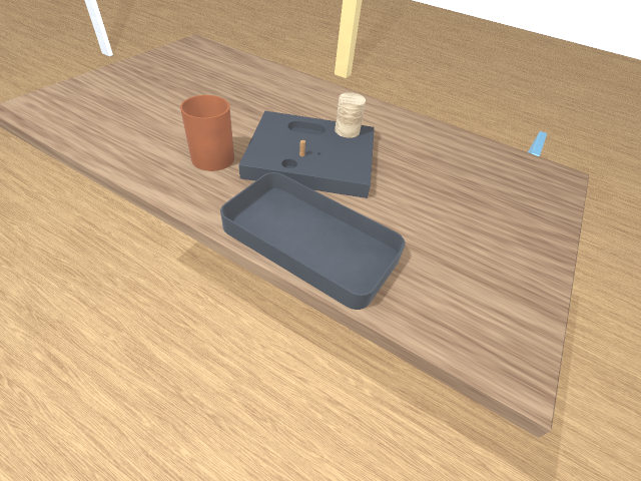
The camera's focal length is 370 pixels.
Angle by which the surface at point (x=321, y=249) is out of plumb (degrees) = 90°
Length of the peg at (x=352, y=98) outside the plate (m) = 0.06 m
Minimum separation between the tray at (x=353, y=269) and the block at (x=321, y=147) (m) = 0.01 m
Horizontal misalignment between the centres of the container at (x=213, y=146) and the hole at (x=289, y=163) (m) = 0.14 m
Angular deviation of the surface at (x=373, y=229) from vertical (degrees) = 1°
